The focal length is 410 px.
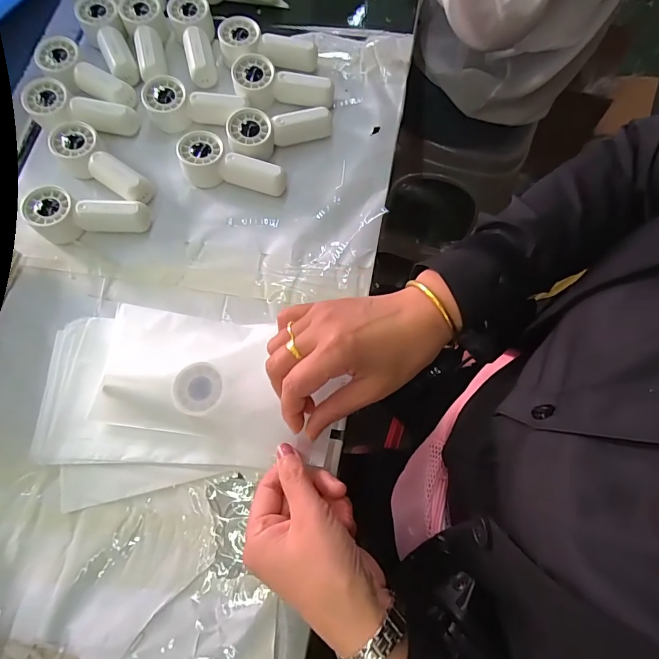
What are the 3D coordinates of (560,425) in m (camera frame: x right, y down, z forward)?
(0.111, 0.046, 0.196)

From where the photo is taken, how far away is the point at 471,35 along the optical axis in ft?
1.588

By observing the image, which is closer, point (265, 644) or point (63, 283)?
point (265, 644)

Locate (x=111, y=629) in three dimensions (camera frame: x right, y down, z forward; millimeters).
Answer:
(-168, 232, 314)

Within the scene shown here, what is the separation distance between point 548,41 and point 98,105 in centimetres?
54.4

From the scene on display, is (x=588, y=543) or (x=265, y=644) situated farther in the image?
(x=265, y=644)

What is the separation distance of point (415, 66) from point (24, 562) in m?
0.803

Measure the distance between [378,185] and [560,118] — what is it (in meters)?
0.934

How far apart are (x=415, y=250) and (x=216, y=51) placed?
0.706m

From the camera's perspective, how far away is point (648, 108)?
113.2 centimetres

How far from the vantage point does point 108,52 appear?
45.7cm

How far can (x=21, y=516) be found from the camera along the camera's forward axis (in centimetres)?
34.0

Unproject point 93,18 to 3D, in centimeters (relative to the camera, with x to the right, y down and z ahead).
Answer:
(-26.9, -35.4, 46.4)

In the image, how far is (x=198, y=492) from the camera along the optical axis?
1.132ft

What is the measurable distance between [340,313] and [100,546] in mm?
272

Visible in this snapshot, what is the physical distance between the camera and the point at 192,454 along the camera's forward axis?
35.0 cm

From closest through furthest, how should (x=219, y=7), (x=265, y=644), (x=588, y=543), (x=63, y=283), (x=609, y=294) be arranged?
1. (x=588, y=543)
2. (x=609, y=294)
3. (x=265, y=644)
4. (x=63, y=283)
5. (x=219, y=7)

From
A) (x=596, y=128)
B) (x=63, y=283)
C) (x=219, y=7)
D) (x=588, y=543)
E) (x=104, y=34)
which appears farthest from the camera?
(x=596, y=128)

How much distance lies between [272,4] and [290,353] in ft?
1.580

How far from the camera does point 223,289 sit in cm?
40.1

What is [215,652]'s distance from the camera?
31.0 centimetres

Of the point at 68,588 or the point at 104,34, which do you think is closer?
the point at 68,588

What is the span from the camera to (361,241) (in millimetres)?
416
